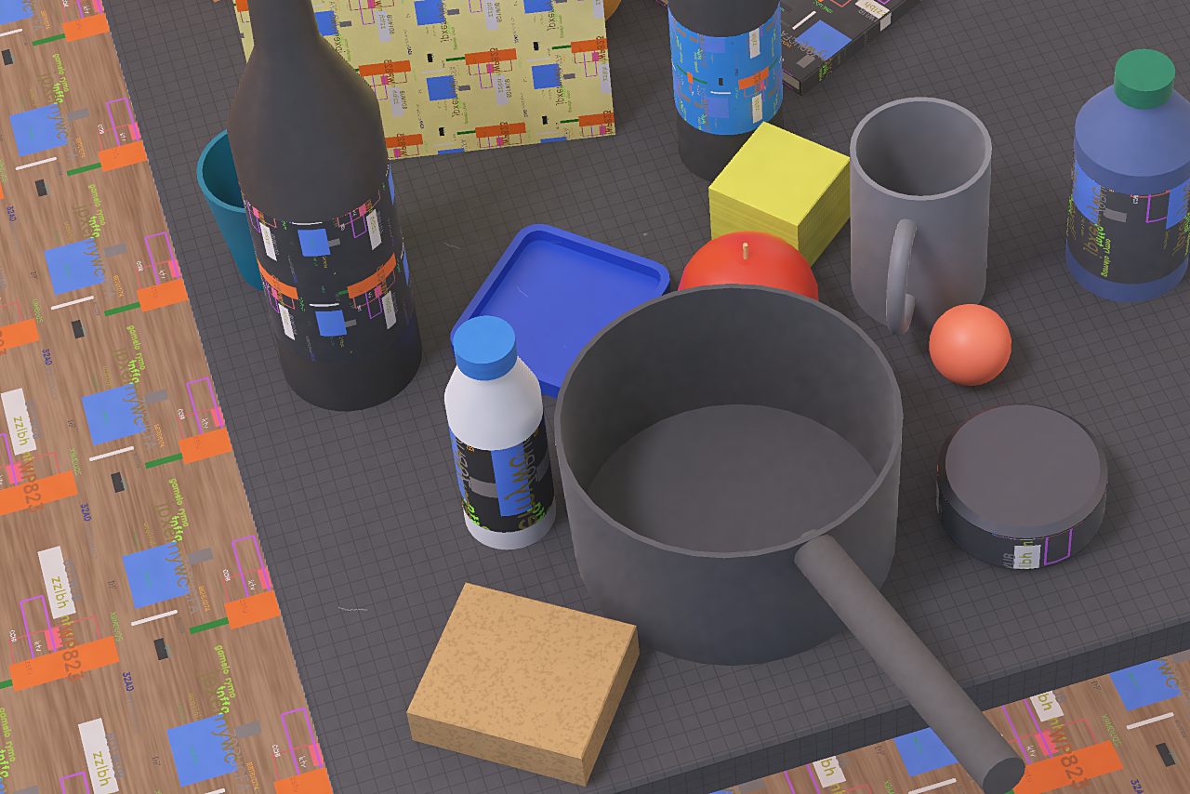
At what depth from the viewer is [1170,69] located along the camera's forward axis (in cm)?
155.9

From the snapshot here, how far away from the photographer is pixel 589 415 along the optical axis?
1563 millimetres

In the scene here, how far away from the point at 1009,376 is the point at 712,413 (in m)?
0.158

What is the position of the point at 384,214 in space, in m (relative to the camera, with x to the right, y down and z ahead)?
(-0.106, -0.092, 1.551)

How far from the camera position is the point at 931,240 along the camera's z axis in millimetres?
1591

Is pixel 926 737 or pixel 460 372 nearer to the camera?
pixel 460 372

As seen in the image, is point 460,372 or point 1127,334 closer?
point 460,372

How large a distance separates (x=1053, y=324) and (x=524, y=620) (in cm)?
34.1

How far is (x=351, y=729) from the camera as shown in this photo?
151.6 cm

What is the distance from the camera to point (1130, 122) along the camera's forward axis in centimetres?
156.7

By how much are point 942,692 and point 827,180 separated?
1.252 feet

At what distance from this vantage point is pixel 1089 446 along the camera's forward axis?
5.081 feet

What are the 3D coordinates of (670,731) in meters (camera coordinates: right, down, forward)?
(0.037, 0.163, 1.502)

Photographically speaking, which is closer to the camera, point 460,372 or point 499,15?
point 460,372

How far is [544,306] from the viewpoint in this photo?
1674 millimetres

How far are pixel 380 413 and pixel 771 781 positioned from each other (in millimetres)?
1019

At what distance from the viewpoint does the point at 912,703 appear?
1.380m
